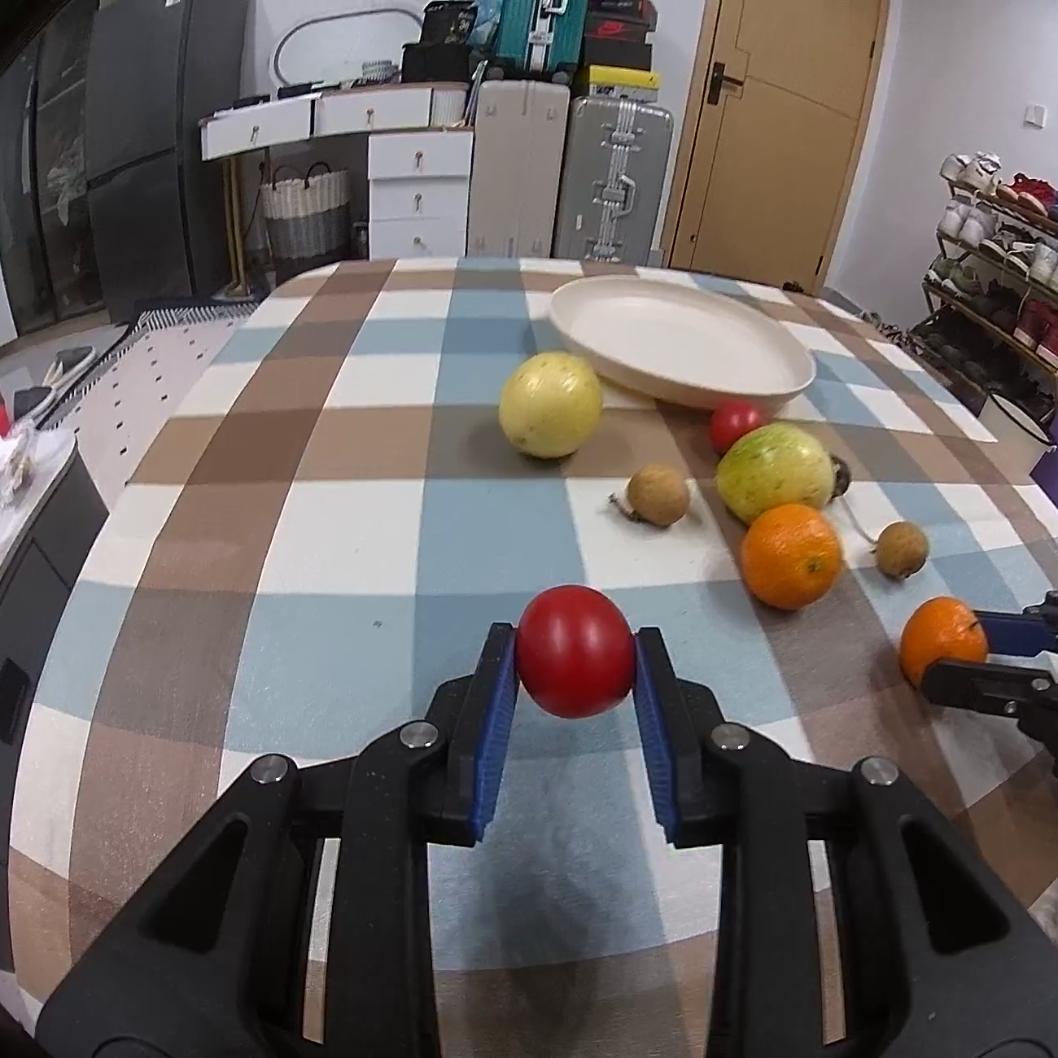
Operator: Which is nearer to bumping into the bottom border of the picture: the red tomato seen at <574, 662> or the yellow fruit seen at <548, 404>?
Robot: The red tomato.
Operator: To crop the yellow fruit seen at <548, 404> out of the photo while keeping the red tomato seen at <574, 662>, which edge should you trim from: bottom or top?
Robot: Top.
Operator: Pulled directly away from the camera, would the yellow fruit seen at <548, 404> lead the way ahead of the red tomato seen at <574, 662>?
Robot: Yes.
